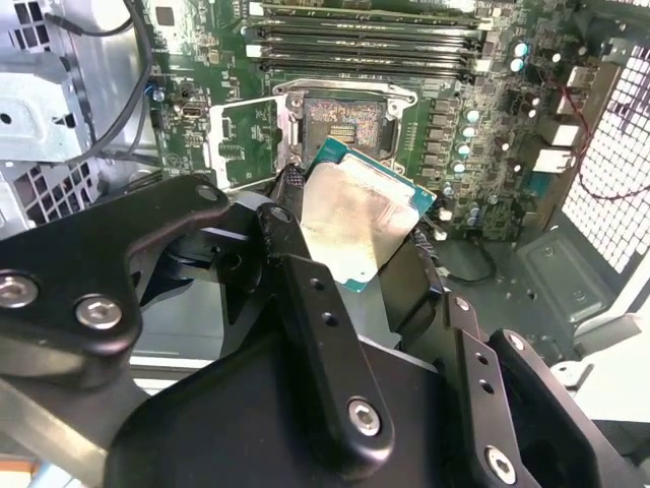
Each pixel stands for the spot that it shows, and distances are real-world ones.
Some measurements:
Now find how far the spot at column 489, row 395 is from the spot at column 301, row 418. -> 4.0 cm
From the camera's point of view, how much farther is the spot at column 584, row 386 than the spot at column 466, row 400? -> 15.9 cm
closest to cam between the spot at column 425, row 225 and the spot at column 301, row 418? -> the spot at column 301, row 418
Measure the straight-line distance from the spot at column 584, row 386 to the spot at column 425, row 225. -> 16.1 cm
